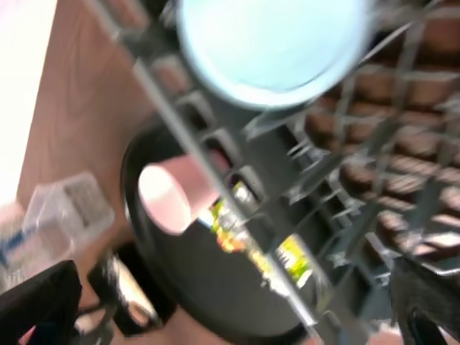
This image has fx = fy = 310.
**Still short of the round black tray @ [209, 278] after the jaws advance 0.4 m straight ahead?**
no

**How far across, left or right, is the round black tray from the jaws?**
left by 0.042 m

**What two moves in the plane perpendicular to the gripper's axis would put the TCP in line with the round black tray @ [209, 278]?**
left by 0.042 m and down by 0.287 m

